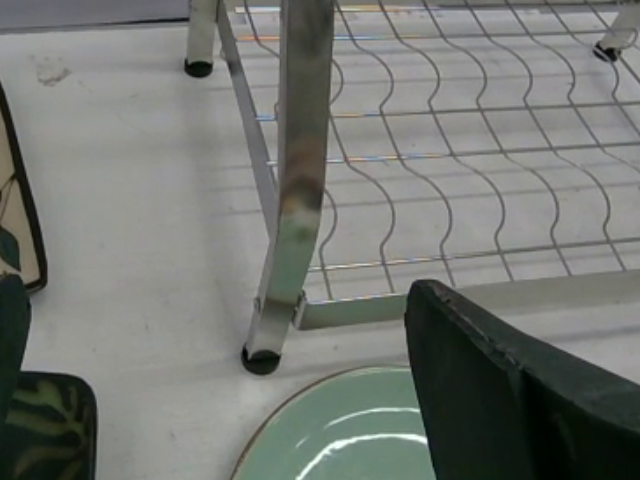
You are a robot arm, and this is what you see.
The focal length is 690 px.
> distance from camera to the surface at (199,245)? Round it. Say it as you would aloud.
forty-six centimetres
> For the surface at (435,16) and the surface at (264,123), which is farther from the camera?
the surface at (435,16)
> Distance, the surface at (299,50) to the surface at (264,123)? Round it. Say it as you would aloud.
twenty-six centimetres
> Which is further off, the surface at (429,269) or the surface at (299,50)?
the surface at (429,269)
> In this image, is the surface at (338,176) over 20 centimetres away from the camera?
yes
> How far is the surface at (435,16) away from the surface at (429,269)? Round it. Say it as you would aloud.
twenty-nine centimetres
